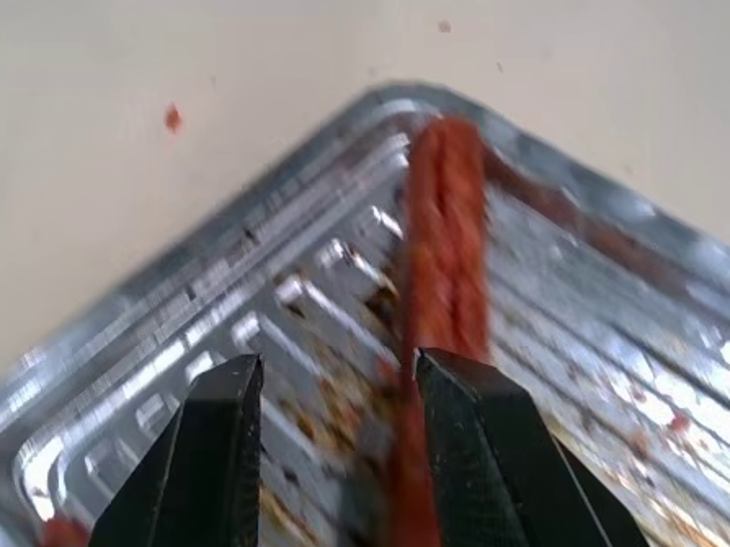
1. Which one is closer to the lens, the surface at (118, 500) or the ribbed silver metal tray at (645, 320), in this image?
The surface at (118, 500)
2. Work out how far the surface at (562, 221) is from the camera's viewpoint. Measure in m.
0.141 m
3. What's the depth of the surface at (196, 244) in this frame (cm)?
13.1 cm
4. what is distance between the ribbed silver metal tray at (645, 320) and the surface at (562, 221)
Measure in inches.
1.0 in
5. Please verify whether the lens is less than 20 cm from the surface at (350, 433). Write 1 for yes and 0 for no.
1
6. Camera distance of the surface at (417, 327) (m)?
0.127 m
